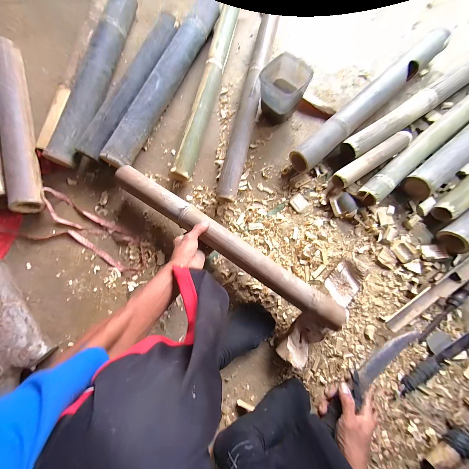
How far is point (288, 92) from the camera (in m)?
0.556
